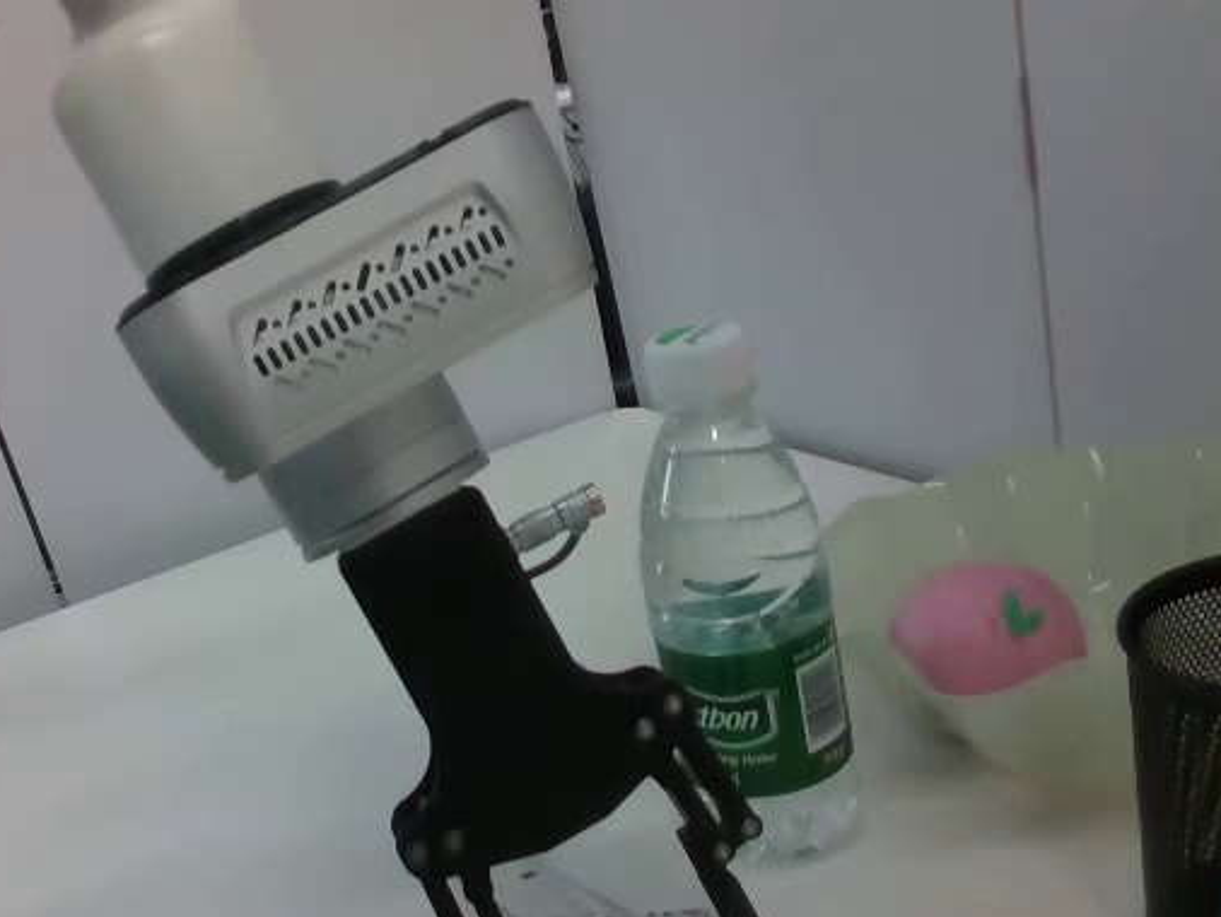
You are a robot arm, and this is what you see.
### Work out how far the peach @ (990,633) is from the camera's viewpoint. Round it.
~51 cm

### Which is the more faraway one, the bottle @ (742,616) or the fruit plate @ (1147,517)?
the fruit plate

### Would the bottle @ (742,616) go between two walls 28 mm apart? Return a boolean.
false

